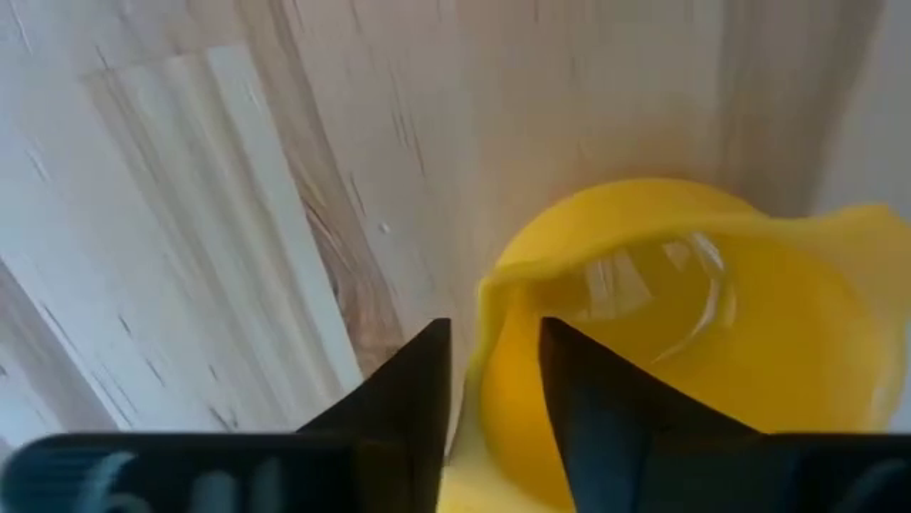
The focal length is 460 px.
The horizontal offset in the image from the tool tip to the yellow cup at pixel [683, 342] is 0.046m right.
